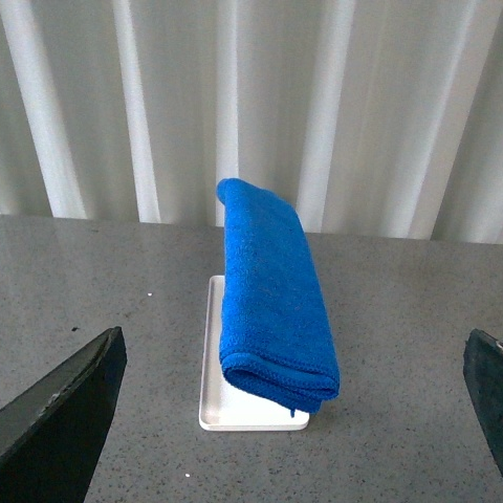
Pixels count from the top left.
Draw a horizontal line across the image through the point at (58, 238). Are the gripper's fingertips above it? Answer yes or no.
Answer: no
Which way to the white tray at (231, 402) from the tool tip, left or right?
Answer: left
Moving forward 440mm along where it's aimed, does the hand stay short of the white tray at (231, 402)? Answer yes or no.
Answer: no
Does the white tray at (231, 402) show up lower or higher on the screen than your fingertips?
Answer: lower
